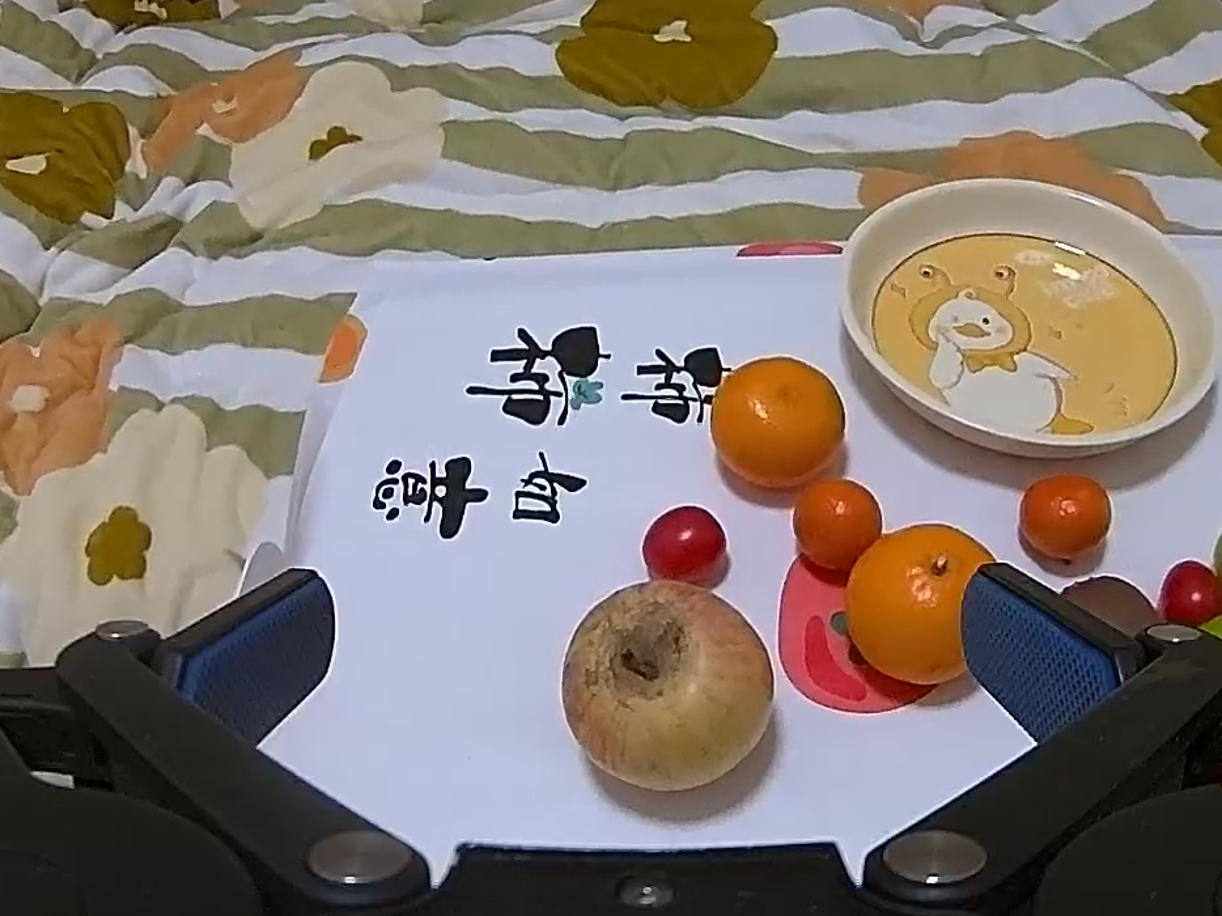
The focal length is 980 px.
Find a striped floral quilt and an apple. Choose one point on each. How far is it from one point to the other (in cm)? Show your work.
Striped floral quilt: at (162, 194), depth: about 99.6 cm
Apple: at (663, 683), depth: about 30.4 cm
Offset in the image plane: about 62.1 cm
Depth offset = 99.6 - 30.4 = 69.2 cm
Total distance = sqrt(offset in the image plane^2 + depth offset^2) = sqrt(62.1^2 + 69.2^2) = 93.0 cm
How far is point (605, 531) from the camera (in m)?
0.42
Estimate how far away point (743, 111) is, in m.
1.01
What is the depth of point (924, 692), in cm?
35.0
